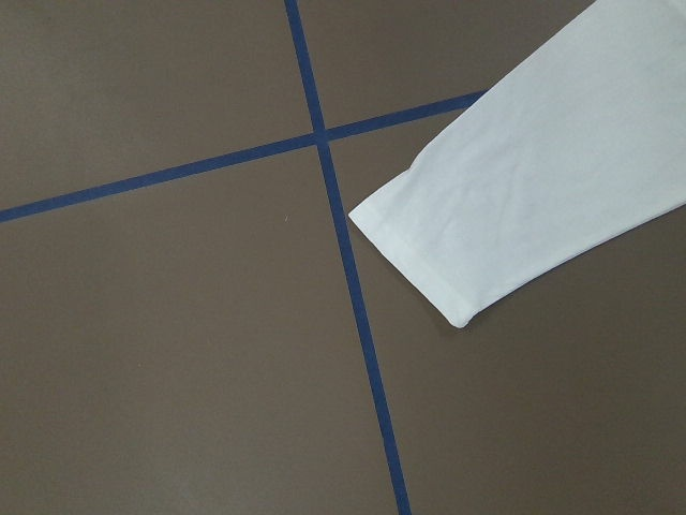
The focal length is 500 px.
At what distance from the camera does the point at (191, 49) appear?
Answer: 418 millimetres
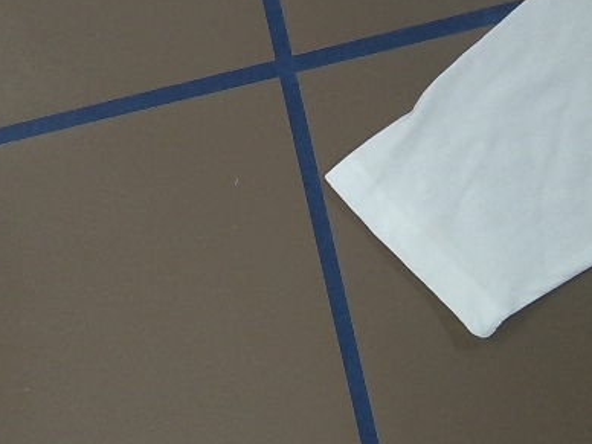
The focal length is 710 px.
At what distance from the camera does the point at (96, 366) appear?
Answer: 419 millimetres
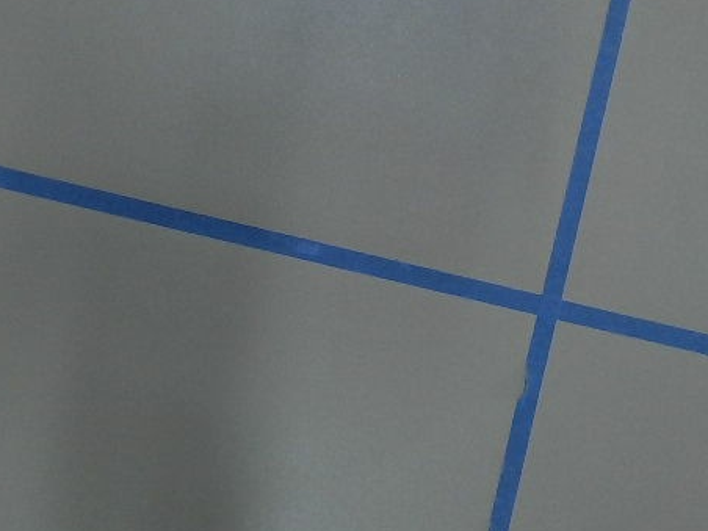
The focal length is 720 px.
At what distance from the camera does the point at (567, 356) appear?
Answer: 357 millimetres
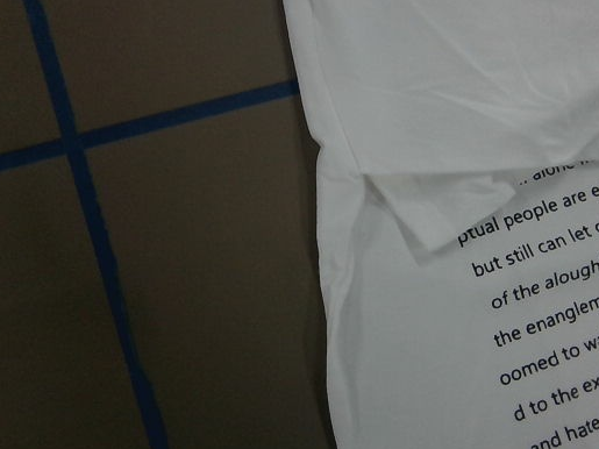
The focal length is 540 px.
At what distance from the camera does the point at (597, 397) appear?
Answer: 321 millimetres
